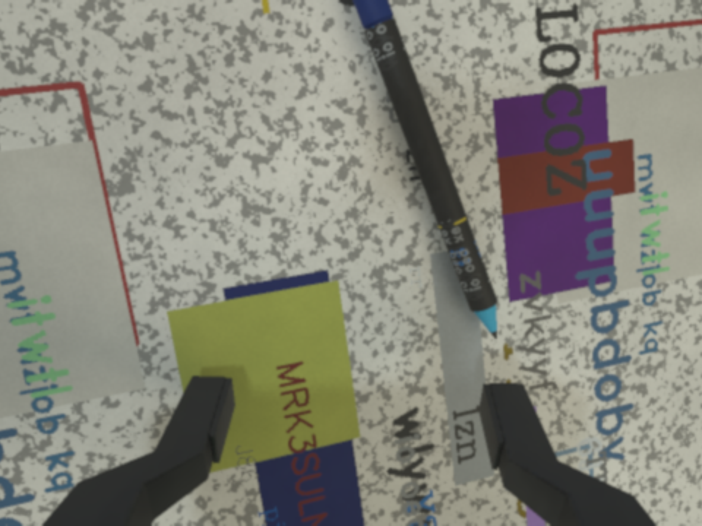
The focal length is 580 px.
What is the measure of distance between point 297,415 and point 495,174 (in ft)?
0.295

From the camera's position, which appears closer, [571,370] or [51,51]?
[51,51]

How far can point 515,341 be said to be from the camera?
17.9 cm

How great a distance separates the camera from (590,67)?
0.170m

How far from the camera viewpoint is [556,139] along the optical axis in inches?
6.74

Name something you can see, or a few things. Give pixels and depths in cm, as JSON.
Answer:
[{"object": "pen", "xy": [429, 157], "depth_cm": 15.5}]

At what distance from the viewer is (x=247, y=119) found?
151 mm

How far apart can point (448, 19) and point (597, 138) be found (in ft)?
0.189

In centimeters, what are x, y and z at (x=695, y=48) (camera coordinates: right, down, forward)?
(10.5, -6.5, 17.6)

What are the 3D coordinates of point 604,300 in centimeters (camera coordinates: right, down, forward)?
(8.0, 1.2, 18.4)

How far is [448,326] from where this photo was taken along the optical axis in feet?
0.568

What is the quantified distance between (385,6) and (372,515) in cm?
14.5

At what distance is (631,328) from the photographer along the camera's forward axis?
0.616 feet

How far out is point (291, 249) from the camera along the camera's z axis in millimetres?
159

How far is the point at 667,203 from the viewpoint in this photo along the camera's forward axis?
0.183 m

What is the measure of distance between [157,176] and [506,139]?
0.097m

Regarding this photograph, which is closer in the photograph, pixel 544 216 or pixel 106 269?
pixel 106 269
